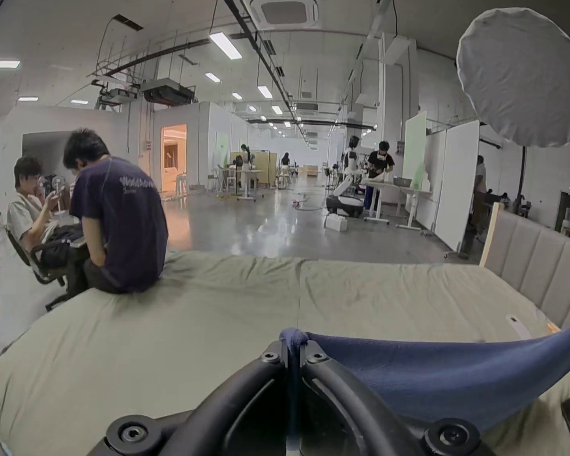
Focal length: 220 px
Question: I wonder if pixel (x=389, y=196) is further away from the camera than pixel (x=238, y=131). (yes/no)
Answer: No

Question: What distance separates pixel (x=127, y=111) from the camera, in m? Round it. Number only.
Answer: 5.6

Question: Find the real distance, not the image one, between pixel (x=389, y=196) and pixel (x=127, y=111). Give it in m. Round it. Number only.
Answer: 8.3

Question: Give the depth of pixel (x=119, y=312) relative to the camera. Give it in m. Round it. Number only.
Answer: 0.6

